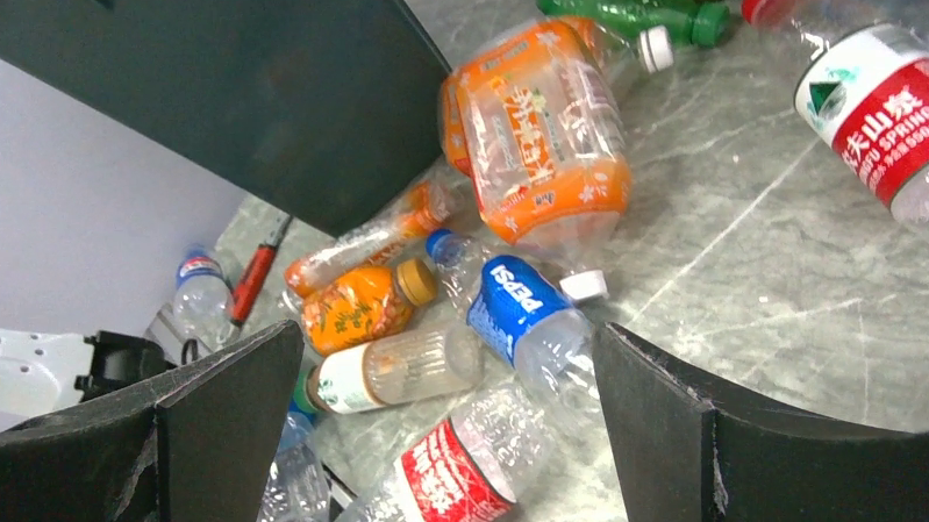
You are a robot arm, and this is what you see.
**Question:** Someone facing the camera is told to glance toward the bottle located at [869, 76]. With 12 o'clock straight ahead, should they glance nearer 3 o'clock or 9 o'clock?
A) 3 o'clock B) 9 o'clock
**Answer:** B

**Question:** Reading the photo row by row from the bottom, which of the yellow cap located at [414, 276] or the bottle located at [869, 76] would you reach first?
A) the yellow cap B) the bottle
**Answer:** A

**Question:** If a scanner swept across the photo starting from its right edge, which would it reach first, the bottle located at [869, 76] or the yellow cap located at [414, 276]?
A) the bottle B) the yellow cap
**Answer:** A

**Question:** With +z pointing forward from the camera, does the yellow cap located at [414, 276] have the greater z coordinate compared with the bottle located at [869, 76]?
A) yes B) no
**Answer:** A

